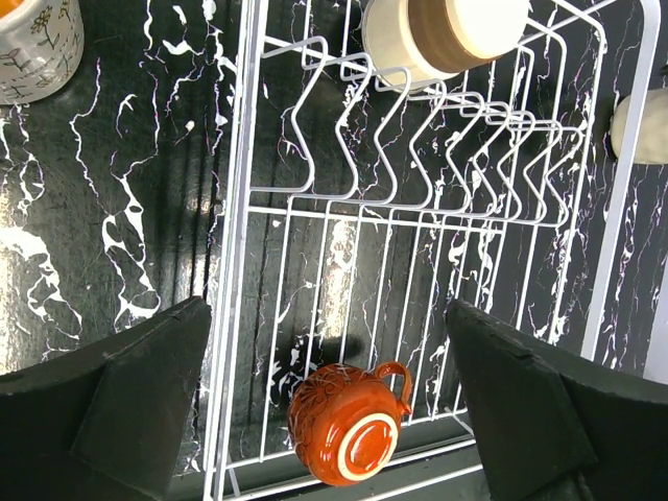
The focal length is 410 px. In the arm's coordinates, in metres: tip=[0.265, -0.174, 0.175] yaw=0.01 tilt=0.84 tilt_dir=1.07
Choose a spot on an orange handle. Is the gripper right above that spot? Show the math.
Orange handle: at (392, 367)
Going straight down, the gripper lands at: (222, 248)
Offset right in the picture ≈ 0.131 m
Offset up in the picture ≈ -0.104 m
Picture right, in the arm's axes = (cos(yaw), sin(yaw)) = (cos(0.01), sin(0.01)) = (1.000, 0.010)
Picture up, in the arm's axes = (-sin(yaw), cos(yaw)) = (-0.010, 1.000)
Move = offset right * picture right + offset up * picture up = 0.131 * (1.000, 0.010) + (-0.104) * (-0.010, 1.000) = (0.132, -0.103) m
New position = tip + move = (0.265, -0.174) + (0.132, -0.103) = (0.397, -0.277) m
Distance to move = sqrt(0.132^2 + (-0.103)^2) = 0.167 m
Lined up (within 0.02 m)? 0.167 >= 0.02, so no
